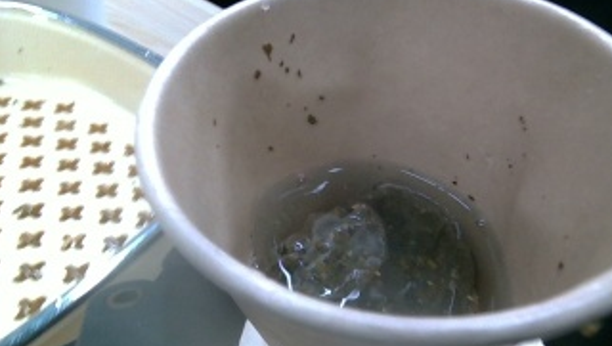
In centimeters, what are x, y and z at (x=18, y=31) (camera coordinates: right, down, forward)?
(-10.9, -5.4, 17.0)

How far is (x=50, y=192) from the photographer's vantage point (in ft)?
0.454

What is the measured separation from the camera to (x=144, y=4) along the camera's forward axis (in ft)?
1.596

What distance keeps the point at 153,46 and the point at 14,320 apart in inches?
14.12

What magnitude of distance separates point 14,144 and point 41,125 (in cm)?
1.4

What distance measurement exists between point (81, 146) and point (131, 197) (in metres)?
0.033

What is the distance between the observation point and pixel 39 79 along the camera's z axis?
0.175 metres

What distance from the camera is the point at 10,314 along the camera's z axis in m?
0.110

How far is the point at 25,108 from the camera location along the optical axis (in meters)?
0.169

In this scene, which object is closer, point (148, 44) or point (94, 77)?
point (94, 77)

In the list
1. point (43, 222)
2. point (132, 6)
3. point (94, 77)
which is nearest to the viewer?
point (43, 222)

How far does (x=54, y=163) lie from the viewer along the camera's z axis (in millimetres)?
148

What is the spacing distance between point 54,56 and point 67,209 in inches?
2.86

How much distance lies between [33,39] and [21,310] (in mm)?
111

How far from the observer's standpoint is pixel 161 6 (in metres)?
0.488

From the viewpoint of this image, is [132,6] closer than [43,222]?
No

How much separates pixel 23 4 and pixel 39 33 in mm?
12

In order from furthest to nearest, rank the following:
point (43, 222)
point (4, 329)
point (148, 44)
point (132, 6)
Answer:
1. point (132, 6)
2. point (148, 44)
3. point (43, 222)
4. point (4, 329)

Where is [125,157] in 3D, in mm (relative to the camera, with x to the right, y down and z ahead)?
(-63, -5, 153)

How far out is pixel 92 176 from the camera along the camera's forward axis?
0.476ft

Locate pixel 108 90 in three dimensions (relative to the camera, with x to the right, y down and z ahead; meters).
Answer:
(-0.077, -0.032, 0.172)

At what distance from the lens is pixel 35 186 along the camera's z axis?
0.141 metres
